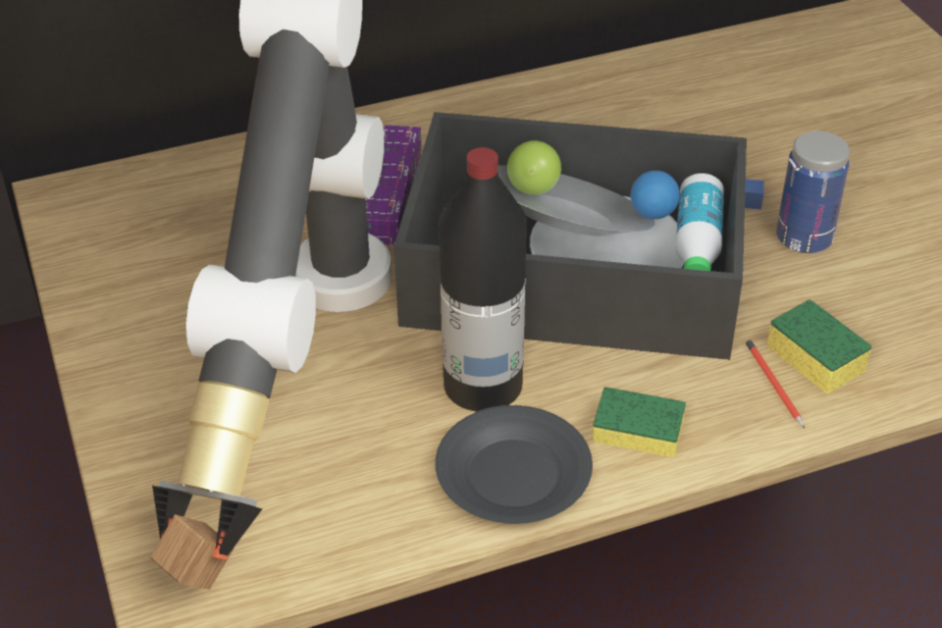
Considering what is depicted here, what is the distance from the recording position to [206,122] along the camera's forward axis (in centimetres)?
201.0

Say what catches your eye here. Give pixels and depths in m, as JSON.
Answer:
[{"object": "box", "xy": [393, 182], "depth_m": 1.836}, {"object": "pen", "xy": [774, 383], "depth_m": 1.616}]

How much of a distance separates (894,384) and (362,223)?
621mm

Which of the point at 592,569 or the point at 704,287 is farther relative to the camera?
the point at 592,569

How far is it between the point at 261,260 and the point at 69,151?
696 millimetres

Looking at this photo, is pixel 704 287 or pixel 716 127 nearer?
pixel 704 287

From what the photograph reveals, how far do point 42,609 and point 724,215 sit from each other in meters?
1.434

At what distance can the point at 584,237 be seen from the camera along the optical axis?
1789 millimetres

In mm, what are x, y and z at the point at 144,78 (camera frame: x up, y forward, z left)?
(310, 1932, 429)

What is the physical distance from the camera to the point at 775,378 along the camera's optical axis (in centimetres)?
162.2

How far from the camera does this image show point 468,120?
1793mm

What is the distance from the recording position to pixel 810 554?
2631mm

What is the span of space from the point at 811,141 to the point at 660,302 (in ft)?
0.953

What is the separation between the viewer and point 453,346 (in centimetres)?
154.8

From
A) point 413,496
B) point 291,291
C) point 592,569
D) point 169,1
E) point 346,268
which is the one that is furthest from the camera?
point 592,569

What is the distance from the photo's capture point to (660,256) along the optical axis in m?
1.754

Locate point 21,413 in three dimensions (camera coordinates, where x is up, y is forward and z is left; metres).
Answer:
(-0.197, 2.901, 0.888)

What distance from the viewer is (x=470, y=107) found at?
2020 millimetres
